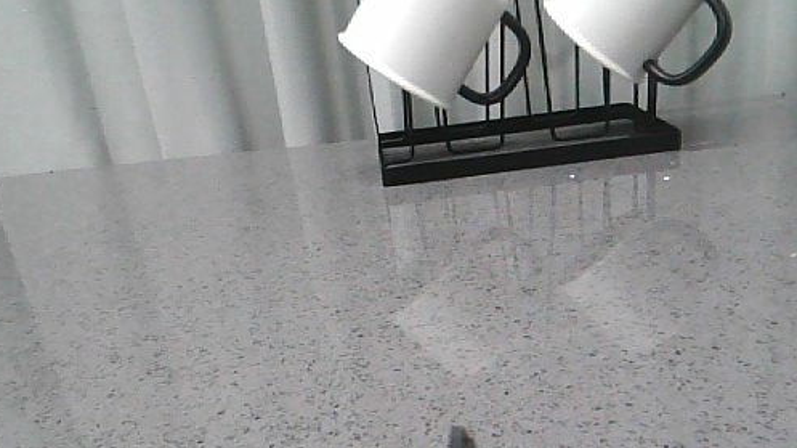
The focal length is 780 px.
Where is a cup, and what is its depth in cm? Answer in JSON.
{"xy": [623, 16], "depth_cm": 52.2}
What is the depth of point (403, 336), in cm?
35.1
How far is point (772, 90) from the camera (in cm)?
75.4
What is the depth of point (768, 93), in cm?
74.6
